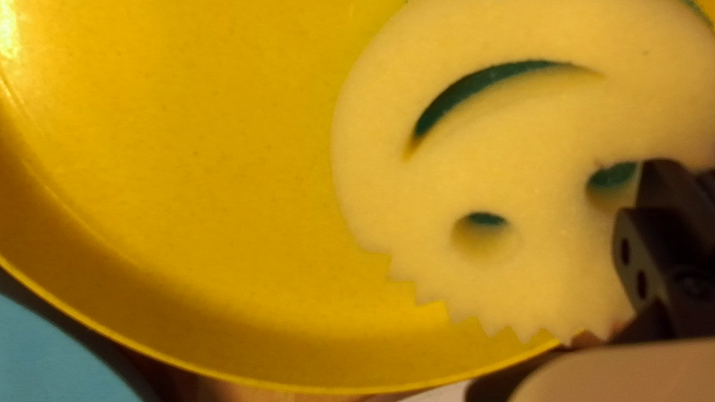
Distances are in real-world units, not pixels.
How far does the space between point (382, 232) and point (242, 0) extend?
7.6 centimetres

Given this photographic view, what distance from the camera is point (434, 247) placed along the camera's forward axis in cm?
16.6

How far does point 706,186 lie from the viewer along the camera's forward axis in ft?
0.428

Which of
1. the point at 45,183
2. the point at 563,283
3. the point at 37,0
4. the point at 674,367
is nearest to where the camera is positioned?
the point at 674,367

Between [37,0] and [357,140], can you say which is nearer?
[357,140]

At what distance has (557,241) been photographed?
0.157m

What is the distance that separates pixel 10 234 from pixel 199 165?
56 mm

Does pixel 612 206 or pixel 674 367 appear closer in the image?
pixel 674 367

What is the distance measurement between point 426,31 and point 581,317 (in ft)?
0.280

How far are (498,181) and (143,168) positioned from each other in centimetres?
11.2

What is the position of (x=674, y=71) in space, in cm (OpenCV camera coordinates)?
(6.8, -2.8, 13.3)

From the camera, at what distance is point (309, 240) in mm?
216

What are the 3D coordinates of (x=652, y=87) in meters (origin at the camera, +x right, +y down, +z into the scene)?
(0.064, -0.025, 0.135)

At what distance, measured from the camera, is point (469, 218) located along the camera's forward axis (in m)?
0.173

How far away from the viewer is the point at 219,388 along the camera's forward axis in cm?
24.6

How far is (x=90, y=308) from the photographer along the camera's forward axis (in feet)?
0.666

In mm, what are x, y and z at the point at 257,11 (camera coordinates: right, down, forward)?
(-27, -53, 186)

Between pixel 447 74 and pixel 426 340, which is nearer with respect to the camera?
pixel 447 74

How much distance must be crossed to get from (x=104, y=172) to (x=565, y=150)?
0.454 feet

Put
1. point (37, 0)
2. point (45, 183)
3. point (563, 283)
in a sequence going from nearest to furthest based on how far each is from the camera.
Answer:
point (563, 283) → point (37, 0) → point (45, 183)

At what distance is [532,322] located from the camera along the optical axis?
17.1 centimetres

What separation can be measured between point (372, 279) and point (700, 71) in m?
0.125

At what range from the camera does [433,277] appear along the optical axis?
0.559 ft
